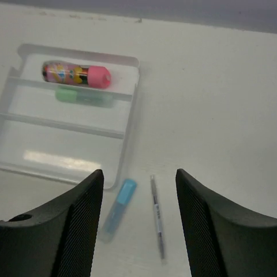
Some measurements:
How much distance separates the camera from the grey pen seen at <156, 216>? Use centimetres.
Approximately 40.6 centimetres.
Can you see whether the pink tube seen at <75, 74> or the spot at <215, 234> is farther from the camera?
The pink tube seen at <75, 74>.
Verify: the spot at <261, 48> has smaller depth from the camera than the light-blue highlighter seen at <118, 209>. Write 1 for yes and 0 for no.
0
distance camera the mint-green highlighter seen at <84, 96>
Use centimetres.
Approximately 45.7 centimetres.
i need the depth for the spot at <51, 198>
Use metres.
Approximately 0.427 metres.
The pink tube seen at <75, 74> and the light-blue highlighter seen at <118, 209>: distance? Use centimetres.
Approximately 27.1 centimetres.
